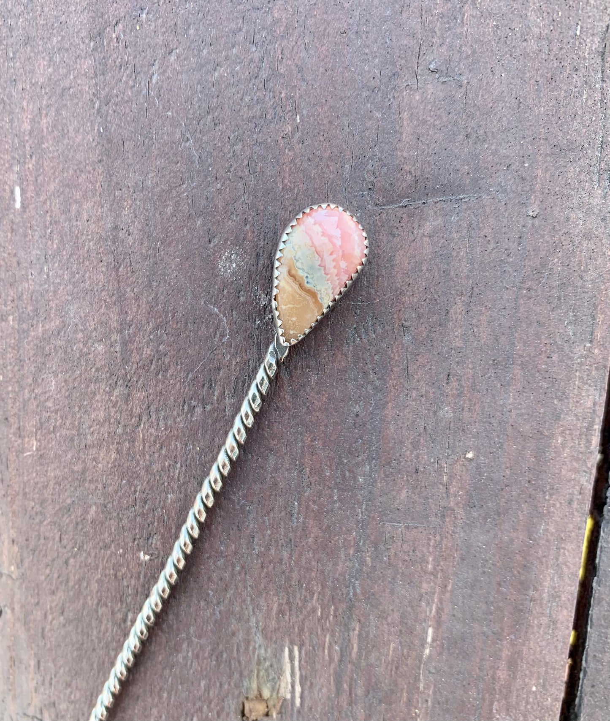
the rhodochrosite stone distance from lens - 85 mm
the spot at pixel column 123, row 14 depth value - 90 mm
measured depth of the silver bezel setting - 86 mm
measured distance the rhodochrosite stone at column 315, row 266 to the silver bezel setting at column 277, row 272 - 6 mm
